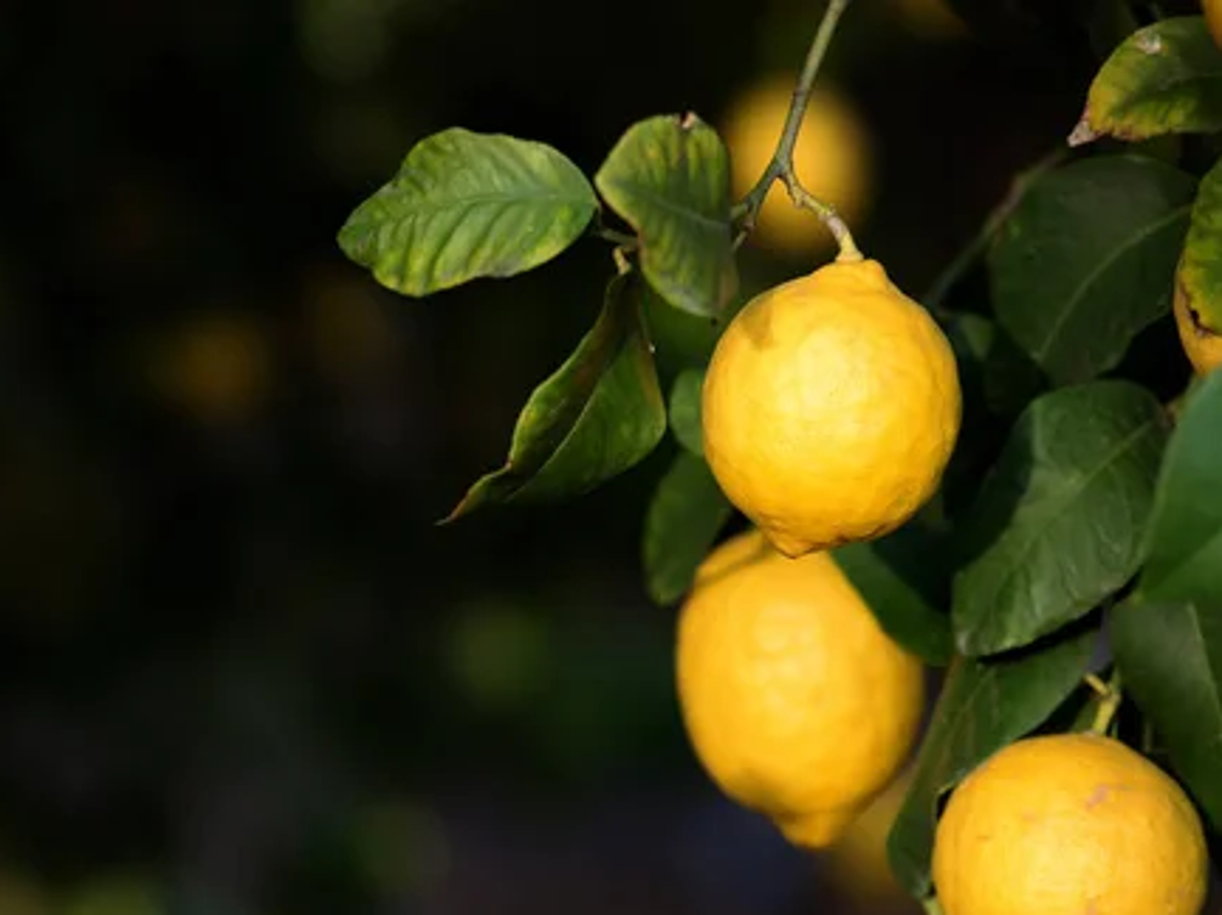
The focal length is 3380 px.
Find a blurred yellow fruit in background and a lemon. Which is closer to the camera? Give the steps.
Blurred yellow fruit in background: pixel (814, 162), depth ≈ 147.5 cm
Lemon: pixel (791, 687), depth ≈ 84.2 cm
Depths: 84.2 < 147.5
Closer: lemon
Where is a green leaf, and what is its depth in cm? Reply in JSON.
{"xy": [977, 735], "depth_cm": 78.3}
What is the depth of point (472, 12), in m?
1.71
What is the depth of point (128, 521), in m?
1.65
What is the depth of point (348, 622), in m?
1.78
